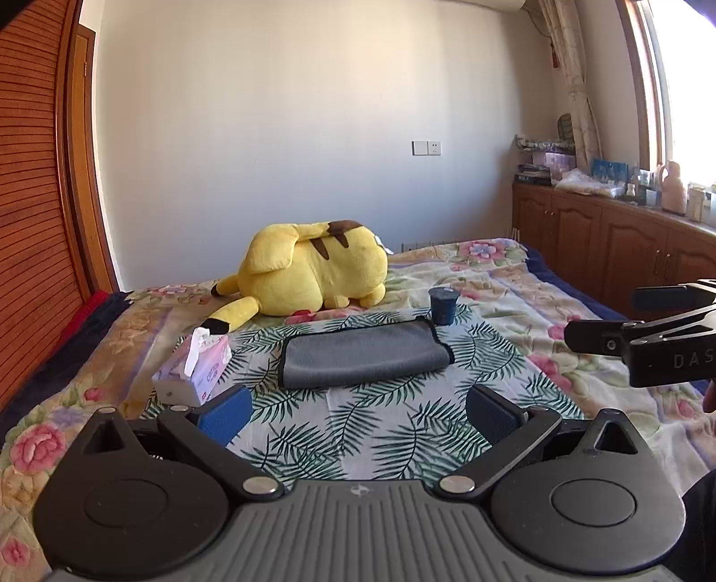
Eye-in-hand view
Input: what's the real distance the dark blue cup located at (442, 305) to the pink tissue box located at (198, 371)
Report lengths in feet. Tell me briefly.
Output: About 1.6 feet, straight-line.
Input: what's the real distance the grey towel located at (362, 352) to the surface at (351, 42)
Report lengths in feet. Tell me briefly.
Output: About 5.6 feet, straight-line.
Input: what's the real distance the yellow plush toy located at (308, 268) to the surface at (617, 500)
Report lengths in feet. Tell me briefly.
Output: About 2.6 feet, straight-line.
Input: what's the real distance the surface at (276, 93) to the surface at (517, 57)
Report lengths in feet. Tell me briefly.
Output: About 5.0 feet, straight-line.
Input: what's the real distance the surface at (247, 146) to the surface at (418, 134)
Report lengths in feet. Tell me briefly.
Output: About 3.0 feet, straight-line.
